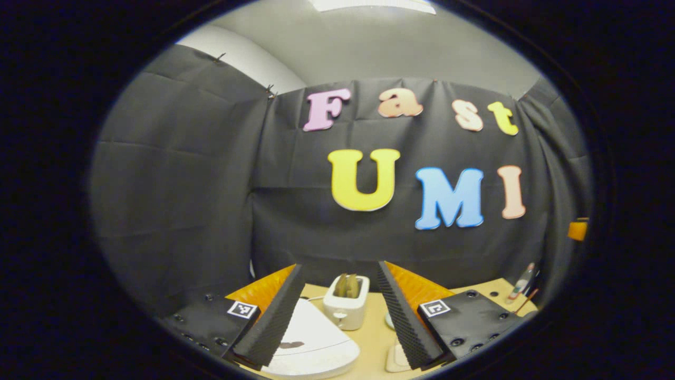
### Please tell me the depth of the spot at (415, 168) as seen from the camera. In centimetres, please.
About 76.3 cm from the camera.

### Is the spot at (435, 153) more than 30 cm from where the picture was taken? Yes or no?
Yes.

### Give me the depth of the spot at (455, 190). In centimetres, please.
Close to 68.6 cm.

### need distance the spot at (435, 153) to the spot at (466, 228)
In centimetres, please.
approx 46.3 cm

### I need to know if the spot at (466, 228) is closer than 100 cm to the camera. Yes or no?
Yes.

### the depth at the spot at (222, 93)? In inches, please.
26.8 in or so.

